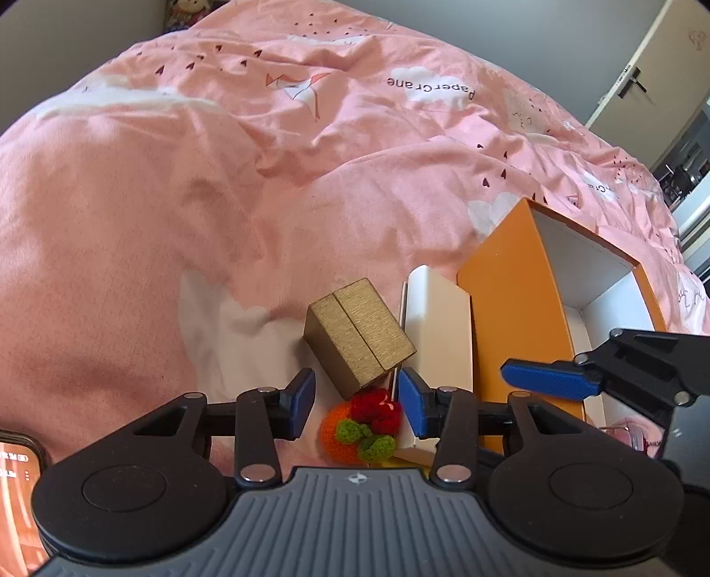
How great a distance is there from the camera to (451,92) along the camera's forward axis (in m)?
0.53

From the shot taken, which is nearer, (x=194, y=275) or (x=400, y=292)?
(x=194, y=275)

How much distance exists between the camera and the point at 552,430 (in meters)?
0.07

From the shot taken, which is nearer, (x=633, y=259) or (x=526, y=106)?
(x=633, y=259)

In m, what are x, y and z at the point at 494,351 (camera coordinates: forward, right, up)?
(0.244, 0.110, -0.049)

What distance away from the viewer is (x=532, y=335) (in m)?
0.21

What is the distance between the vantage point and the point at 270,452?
6.7cm

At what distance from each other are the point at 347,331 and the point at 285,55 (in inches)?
18.79

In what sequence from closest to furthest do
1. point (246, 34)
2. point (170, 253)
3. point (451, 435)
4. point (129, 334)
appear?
point (451, 435)
point (129, 334)
point (170, 253)
point (246, 34)

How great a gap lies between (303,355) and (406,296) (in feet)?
0.34

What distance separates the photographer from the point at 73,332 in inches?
3.72

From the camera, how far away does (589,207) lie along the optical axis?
55.4 centimetres

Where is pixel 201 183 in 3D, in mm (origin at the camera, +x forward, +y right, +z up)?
(205, -105, 73)

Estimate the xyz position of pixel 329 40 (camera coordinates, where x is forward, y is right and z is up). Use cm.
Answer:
(64.7, -6.2, 60.4)

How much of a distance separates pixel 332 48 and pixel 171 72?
1.075 feet

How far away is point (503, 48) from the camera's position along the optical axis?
1385 mm

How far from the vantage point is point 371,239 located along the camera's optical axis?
11.43 inches

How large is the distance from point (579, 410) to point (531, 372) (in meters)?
0.04

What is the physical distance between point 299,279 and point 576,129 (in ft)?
3.80

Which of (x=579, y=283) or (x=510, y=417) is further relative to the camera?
(x=579, y=283)

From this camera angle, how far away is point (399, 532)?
0.04 m

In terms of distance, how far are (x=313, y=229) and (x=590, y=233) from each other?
267 mm

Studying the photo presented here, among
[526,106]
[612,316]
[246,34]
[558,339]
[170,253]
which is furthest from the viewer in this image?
[526,106]
